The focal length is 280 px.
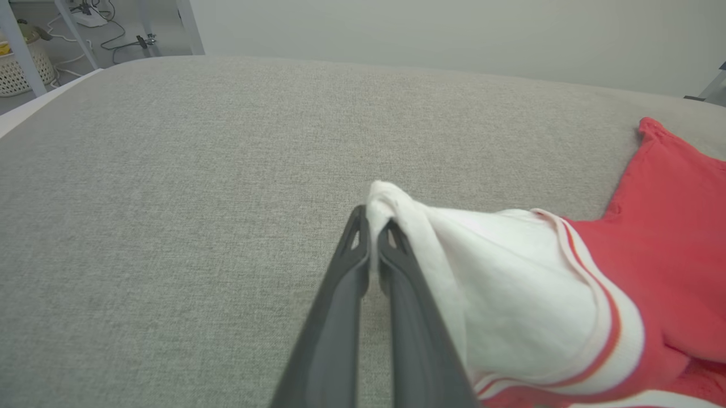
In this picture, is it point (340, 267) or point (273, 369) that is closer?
point (340, 267)

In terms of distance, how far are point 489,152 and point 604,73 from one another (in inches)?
23.58

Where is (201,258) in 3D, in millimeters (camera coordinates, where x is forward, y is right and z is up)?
(161, -95, -38)

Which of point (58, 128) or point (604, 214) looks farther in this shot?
point (58, 128)

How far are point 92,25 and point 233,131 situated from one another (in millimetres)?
1887

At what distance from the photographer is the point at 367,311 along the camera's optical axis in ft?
0.482

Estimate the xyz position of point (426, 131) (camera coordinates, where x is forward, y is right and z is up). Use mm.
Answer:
(254, 59, 58)

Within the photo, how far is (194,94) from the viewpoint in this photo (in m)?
0.277

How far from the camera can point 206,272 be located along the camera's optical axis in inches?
6.14

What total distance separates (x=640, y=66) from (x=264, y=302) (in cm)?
86.0

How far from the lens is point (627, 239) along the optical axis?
0.180m

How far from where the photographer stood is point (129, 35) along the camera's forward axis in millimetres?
1281

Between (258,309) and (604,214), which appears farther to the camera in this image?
(604,214)

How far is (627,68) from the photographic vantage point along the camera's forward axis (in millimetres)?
580

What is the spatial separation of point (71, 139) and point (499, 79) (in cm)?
47.3

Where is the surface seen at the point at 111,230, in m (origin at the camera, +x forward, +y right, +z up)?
(0.168, -0.157, -0.023)

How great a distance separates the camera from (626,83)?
606 millimetres

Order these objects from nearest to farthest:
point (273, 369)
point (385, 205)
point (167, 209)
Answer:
point (385, 205) < point (273, 369) < point (167, 209)

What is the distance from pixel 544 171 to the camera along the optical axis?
230 millimetres

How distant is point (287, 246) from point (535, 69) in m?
0.670

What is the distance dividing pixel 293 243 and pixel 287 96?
176 mm

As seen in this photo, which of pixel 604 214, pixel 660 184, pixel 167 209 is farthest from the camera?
pixel 660 184

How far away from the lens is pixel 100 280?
148 millimetres
